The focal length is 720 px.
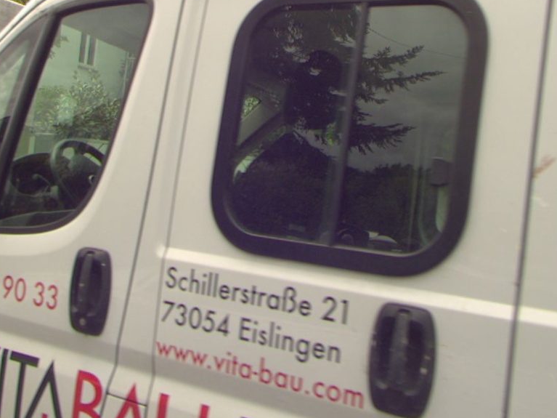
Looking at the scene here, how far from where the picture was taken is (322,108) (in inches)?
75.2

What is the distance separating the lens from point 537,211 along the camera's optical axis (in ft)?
4.20

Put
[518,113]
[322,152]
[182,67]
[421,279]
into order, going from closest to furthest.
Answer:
[518,113] → [182,67] → [322,152] → [421,279]

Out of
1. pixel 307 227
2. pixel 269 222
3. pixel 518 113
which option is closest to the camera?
pixel 518 113

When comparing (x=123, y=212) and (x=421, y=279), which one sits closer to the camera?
(x=123, y=212)

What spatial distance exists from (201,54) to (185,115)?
160mm

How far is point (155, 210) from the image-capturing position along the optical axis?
1.80 metres

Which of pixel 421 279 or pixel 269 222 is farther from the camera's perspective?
pixel 421 279

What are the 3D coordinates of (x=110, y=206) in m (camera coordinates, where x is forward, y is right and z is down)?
(1.88, -0.45, -0.01)

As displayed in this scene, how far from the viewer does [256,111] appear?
1.76 m

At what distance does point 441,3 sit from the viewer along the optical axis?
1561 mm

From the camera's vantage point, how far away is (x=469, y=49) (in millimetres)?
1547

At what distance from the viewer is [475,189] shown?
55.8 inches

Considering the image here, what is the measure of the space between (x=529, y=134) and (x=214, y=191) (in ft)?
2.35

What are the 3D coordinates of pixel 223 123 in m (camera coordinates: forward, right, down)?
(1.79, -0.14, -0.21)

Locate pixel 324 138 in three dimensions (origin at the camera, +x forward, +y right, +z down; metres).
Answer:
(2.08, 0.13, -0.20)

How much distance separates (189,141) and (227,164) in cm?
13

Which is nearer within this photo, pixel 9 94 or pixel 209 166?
pixel 209 166

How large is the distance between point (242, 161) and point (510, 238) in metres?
0.70

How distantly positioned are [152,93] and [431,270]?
1934 mm

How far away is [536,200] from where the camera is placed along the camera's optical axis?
1.48 meters

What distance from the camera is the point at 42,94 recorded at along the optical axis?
208 centimetres

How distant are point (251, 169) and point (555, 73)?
846 mm
